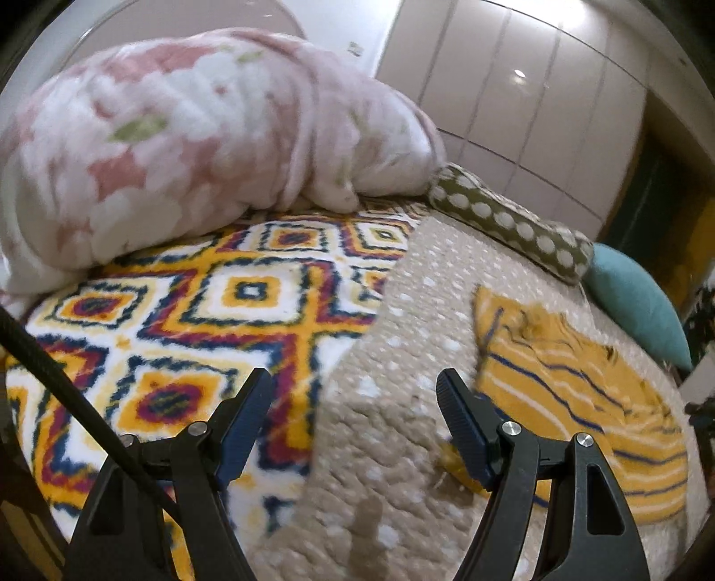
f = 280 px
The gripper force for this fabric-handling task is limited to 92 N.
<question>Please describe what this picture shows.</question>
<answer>The picture shows a bed covered with several patterned fabrics and cushions, viewed from above a pair of black gripper fingers.</answer>
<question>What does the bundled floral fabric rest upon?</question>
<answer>A multicoloured, diamond-patterned blanket.</answer>
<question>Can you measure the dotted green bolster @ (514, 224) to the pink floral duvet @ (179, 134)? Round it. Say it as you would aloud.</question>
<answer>fifty-eight centimetres</answer>
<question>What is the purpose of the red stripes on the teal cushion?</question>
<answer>The cushion is plain, without red stripes.</answer>
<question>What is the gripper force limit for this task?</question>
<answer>The gripper force limit is 92 N.</answer>
